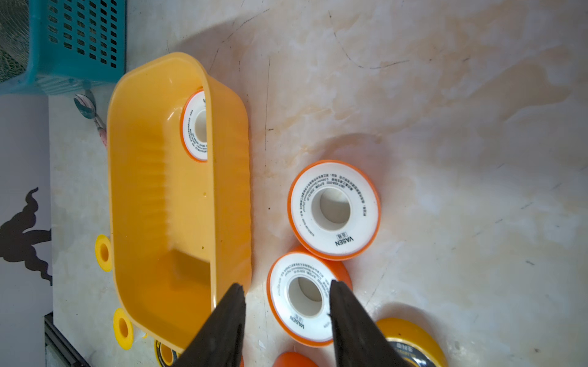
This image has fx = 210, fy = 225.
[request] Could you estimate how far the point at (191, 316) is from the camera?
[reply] About 22.0 cm
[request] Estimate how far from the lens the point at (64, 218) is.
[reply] About 47.6 cm
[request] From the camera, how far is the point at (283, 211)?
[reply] About 20.5 cm
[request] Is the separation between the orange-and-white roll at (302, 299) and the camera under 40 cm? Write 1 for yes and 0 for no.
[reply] 1
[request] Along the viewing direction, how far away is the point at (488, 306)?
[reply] About 13.6 cm
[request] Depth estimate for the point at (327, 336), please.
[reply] About 16.4 cm
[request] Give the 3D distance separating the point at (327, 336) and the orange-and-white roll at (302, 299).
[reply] About 3.3 cm
